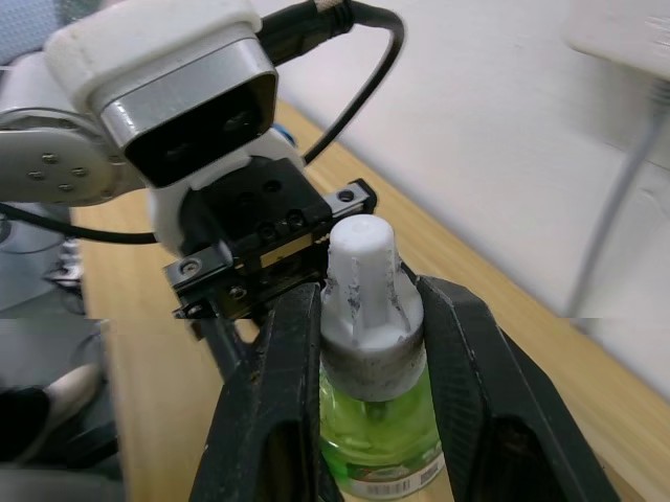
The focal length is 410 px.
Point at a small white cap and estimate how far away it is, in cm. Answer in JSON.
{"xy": [373, 352], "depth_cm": 8.5}
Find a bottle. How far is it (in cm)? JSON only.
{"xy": [380, 438], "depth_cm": 9.9}
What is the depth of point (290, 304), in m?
0.084
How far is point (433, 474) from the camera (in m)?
0.110
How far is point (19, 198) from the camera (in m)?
0.141
